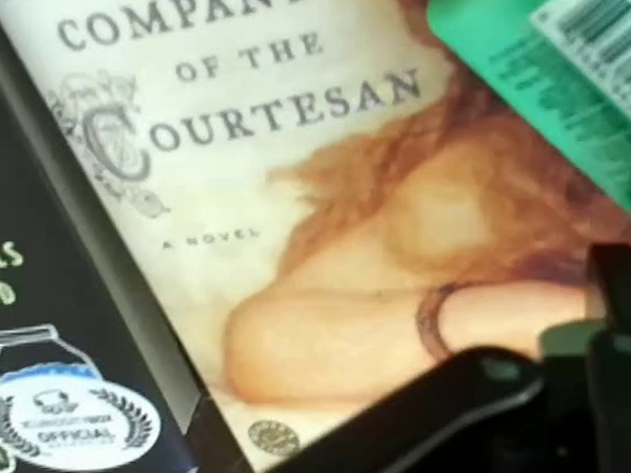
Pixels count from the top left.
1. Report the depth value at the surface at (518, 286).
19.2 cm
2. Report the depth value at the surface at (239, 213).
19.3 cm
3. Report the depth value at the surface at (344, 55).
16.7 cm
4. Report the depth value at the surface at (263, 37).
16.7 cm
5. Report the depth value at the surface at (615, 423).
9.9 cm
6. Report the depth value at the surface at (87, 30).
17.3 cm
